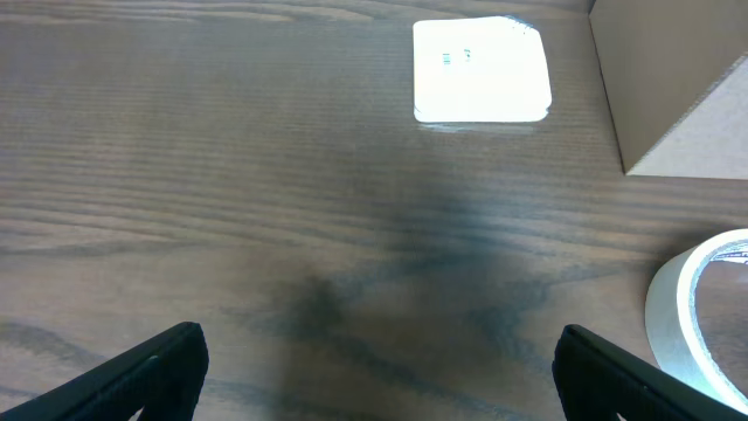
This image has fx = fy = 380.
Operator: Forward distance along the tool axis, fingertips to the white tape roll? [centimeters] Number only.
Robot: 3.7
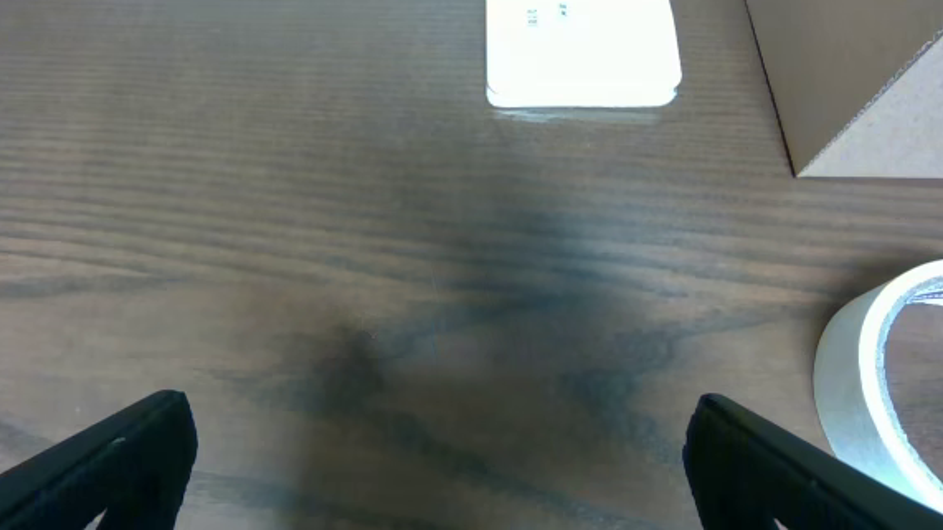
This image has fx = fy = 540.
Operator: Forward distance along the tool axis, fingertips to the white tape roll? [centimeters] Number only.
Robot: 3.6
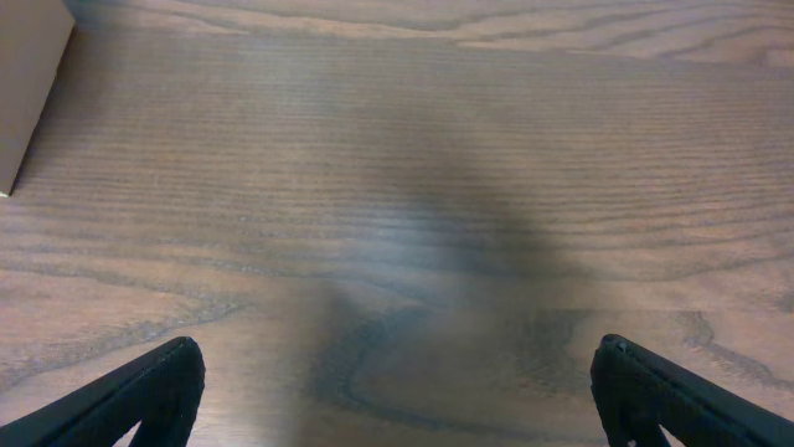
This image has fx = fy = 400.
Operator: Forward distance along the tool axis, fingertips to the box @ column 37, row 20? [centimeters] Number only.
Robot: 17.3
